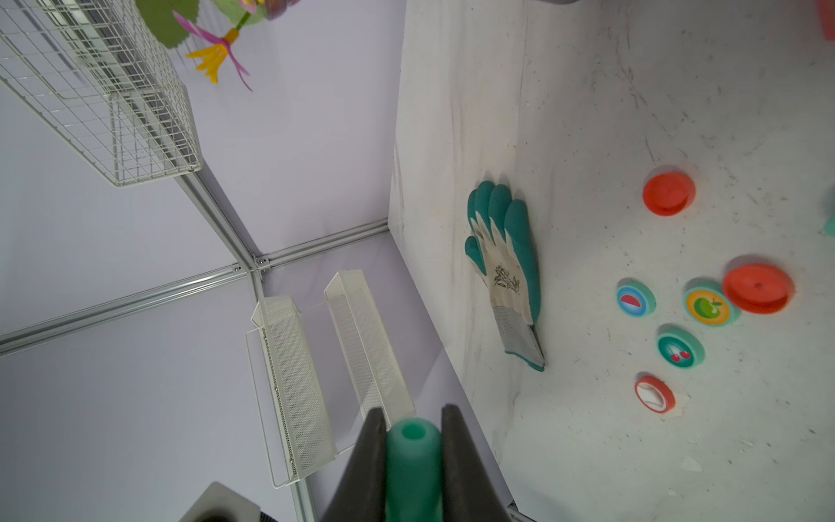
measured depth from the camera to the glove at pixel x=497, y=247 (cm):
36.0
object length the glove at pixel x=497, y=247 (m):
0.227
